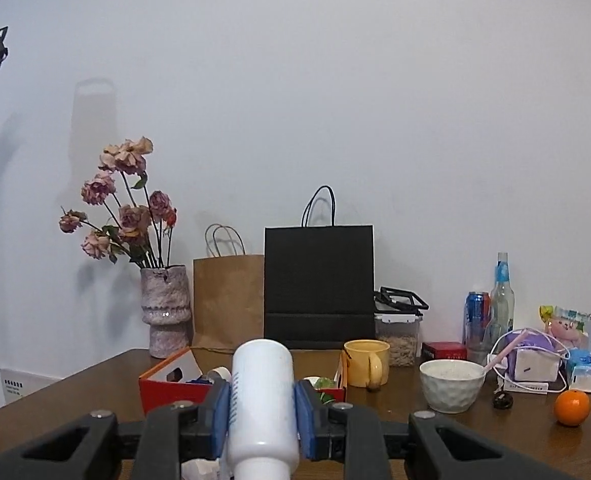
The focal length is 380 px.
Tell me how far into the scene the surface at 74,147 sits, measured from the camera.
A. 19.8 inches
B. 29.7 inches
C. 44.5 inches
C.
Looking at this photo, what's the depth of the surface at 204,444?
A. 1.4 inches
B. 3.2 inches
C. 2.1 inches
B.
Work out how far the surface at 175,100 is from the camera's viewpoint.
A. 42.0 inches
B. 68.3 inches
A.
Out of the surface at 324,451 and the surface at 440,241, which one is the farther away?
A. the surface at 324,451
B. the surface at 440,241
B.
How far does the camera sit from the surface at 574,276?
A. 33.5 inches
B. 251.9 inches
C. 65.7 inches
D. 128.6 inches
A.
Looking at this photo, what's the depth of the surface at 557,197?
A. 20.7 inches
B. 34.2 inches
B.
